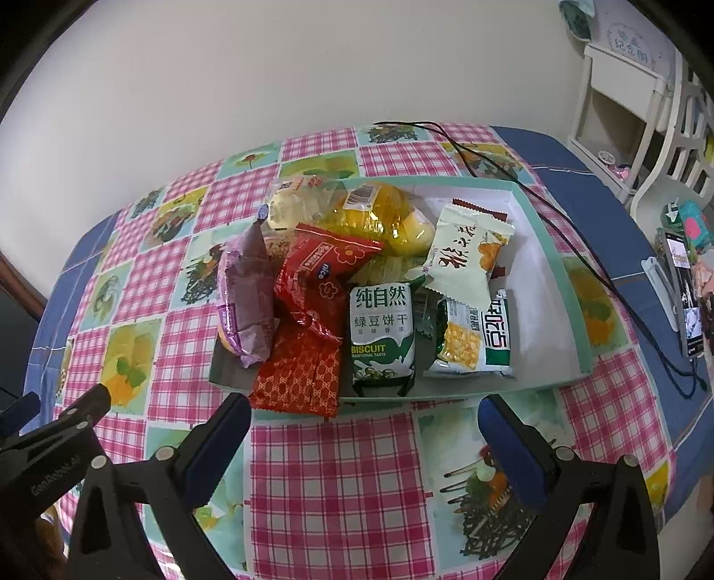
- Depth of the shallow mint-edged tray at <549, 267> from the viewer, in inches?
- 8.5 inches.
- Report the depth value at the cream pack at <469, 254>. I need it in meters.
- 0.189 meters.
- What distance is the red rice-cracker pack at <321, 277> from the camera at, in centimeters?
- 17.8 centimeters.
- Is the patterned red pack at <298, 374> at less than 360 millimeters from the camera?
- Yes.
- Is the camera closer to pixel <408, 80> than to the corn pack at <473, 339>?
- No.
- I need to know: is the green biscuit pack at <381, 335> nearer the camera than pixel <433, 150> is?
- Yes.
